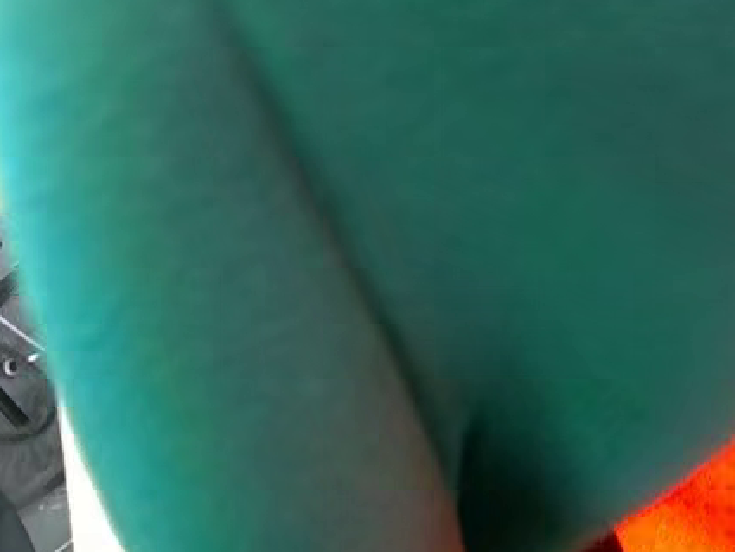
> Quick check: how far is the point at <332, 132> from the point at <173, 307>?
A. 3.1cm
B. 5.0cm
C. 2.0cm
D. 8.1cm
C
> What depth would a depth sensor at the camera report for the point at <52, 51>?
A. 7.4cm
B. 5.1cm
B
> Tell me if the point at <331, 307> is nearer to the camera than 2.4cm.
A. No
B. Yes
A
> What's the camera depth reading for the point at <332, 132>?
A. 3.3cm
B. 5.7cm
B
